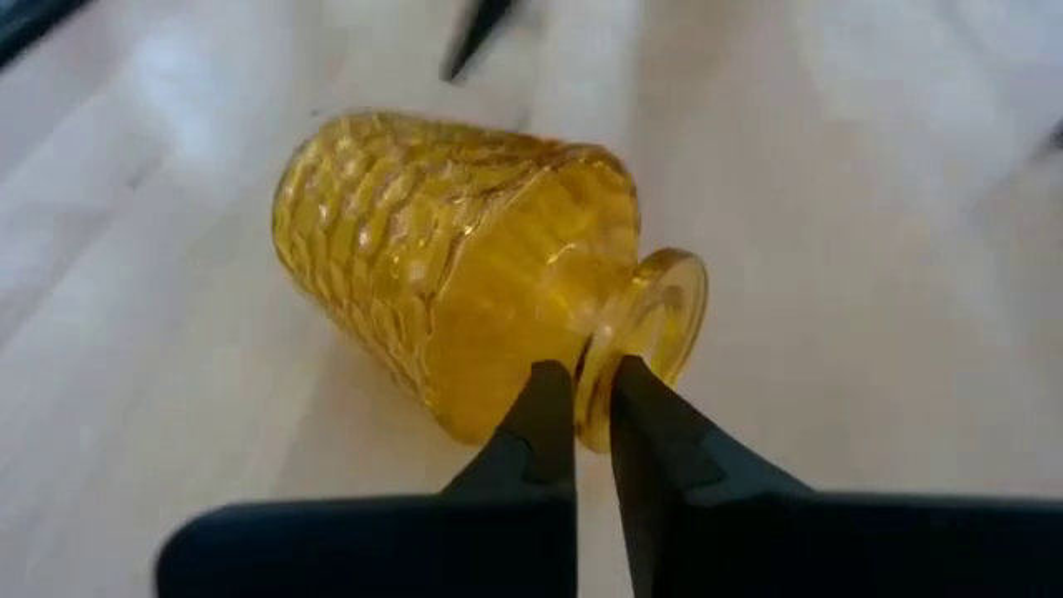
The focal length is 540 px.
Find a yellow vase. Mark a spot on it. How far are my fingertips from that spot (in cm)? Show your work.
Where the fingertips would meet: at (582, 393), depth ≈ 10.9 cm
Yellow vase: at (455, 226), depth ≈ 10.6 cm
Forward = object depth − fingertip depth = 10.6 − 10.9 = -0.3 cm
Right of the fingertips ≈ -2.5 cm
Down from the fingertips ≈ -3.3 cm
Straight-line distance = √(forward² + right² + down²) = √((-0.3)² + (-2.5)² + (-3.3)²) = 4.2 cm
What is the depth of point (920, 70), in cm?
29.3
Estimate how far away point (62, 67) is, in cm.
24.7
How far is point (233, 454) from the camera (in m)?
0.14
